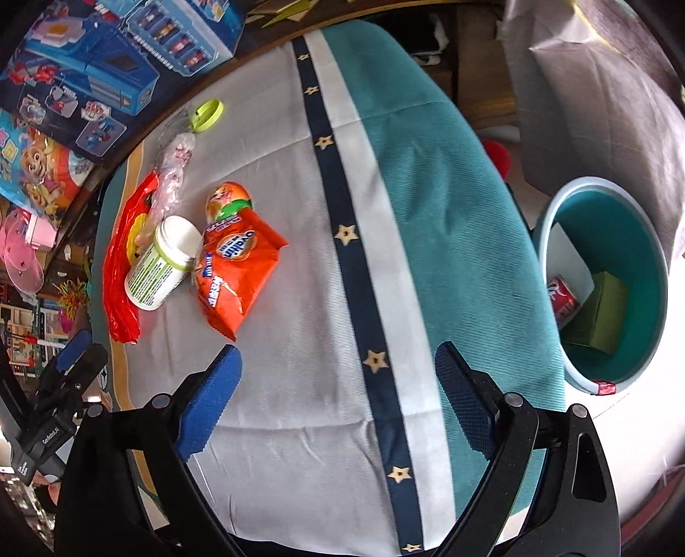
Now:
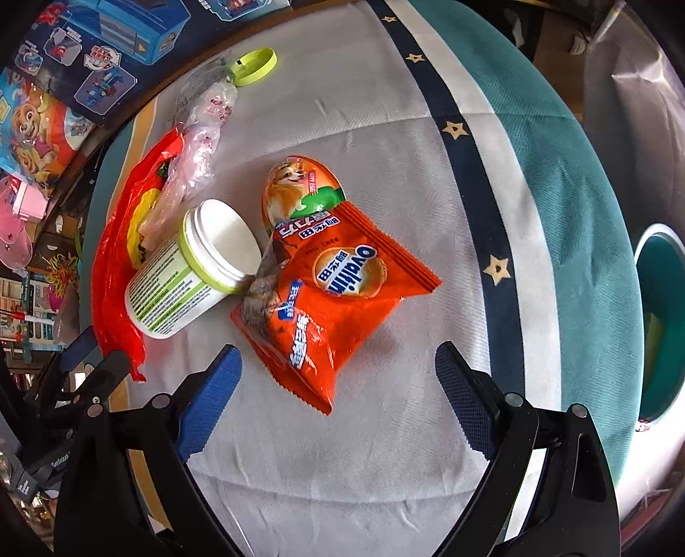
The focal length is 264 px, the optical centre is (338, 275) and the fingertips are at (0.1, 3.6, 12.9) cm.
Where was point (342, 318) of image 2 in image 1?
[242, 277]
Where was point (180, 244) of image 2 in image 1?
[154, 242]
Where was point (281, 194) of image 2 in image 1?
[211, 208]
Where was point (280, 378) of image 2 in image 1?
[212, 323]
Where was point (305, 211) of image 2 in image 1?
[224, 216]
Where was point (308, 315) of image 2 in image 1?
[221, 276]
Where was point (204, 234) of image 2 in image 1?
[166, 235]
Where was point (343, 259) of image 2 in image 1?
[236, 239]
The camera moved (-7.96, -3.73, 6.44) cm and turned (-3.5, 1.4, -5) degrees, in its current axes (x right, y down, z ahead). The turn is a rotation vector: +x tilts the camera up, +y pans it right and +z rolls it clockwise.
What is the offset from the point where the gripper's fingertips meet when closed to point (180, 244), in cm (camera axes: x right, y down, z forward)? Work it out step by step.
Same point in image 1: (154, 242)
Lens distortion: too large to triangulate
Estimated depth ≈ 11.2 cm
Right of the camera ≈ -7.7 cm
Down from the camera ≈ -1.5 cm
From the fingertips = (right, down, depth) - fingertips = (-7.7, -1.5, 11.2) - (0.1, 3.6, 12.9) = (-7.8, -5.1, -1.7) cm
Between the fingers? no
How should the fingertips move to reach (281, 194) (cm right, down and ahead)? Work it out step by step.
Same point in image 1: (211, 208)
Lens distortion: too large to triangulate
Estimated depth ≈ 13.5 cm
Right of the camera ≈ -3.1 cm
Down from the camera ≈ -4.4 cm
From the fingertips = (right, down, depth) - fingertips = (-3.1, -4.4, 13.5) - (0.1, 3.6, 12.9) = (-3.2, -8.0, 0.6) cm
Between the fingers? no
